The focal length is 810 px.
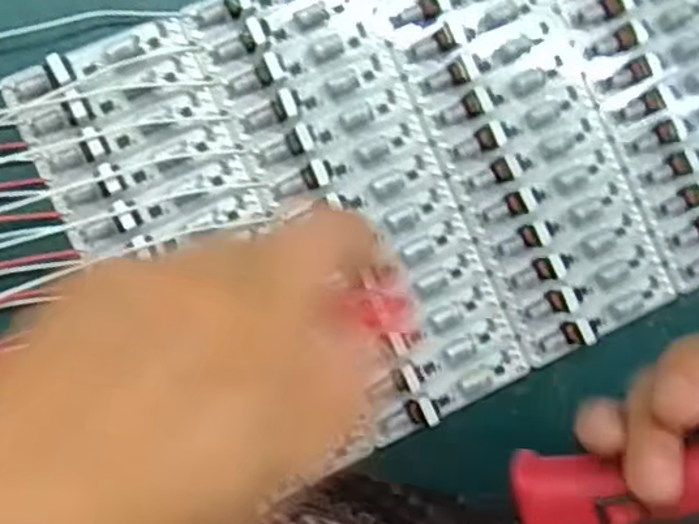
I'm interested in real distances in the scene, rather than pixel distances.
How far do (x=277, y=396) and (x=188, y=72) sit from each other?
17.4 cm

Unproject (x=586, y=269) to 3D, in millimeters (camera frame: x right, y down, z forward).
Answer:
(102, 3, 357)

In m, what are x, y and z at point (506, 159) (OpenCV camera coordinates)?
(0.064, -0.042, 0.340)

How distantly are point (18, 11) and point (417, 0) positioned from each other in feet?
0.529

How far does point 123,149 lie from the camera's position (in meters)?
0.315

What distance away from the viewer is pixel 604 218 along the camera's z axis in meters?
0.359

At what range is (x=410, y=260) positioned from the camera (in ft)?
1.098

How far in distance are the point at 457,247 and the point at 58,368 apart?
0.646 ft

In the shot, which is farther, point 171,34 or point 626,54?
point 626,54

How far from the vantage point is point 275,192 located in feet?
1.069

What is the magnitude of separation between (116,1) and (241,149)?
3.02 inches

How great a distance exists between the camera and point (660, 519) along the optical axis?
0.824 feet

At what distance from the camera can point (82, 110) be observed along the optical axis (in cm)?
30.0

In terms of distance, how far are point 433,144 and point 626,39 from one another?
0.316 feet

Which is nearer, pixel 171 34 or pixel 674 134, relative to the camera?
pixel 171 34

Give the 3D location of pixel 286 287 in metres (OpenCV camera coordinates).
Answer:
(-0.016, 0.006, 0.200)

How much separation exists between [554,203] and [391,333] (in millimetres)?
94

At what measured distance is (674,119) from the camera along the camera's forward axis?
356 mm

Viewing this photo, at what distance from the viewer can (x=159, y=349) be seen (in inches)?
7.44

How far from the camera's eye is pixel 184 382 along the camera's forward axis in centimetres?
18.8
